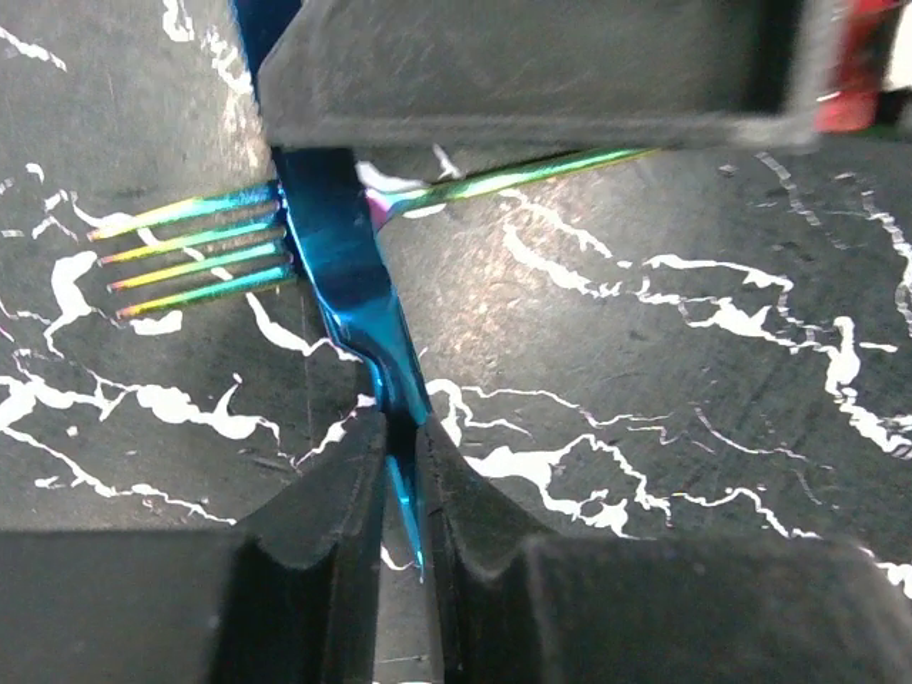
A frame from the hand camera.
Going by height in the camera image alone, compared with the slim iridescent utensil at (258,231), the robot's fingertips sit lower.
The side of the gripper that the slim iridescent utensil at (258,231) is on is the left.
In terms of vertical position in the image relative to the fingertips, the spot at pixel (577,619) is further down.
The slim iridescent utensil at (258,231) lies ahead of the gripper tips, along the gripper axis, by 1 inch.
